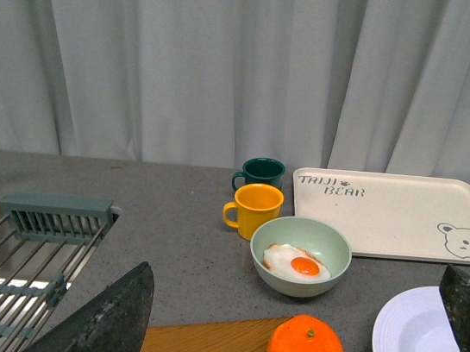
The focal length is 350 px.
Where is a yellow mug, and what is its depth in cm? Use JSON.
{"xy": [258, 202], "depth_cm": 57.3}
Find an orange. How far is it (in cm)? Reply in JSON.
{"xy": [303, 347], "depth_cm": 32.0}
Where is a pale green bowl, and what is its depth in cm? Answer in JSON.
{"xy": [306, 233], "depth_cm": 51.6}
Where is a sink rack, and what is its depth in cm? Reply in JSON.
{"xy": [45, 236], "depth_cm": 63.9}
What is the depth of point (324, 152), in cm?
74.4
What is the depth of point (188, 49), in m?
0.634
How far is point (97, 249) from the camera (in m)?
0.523
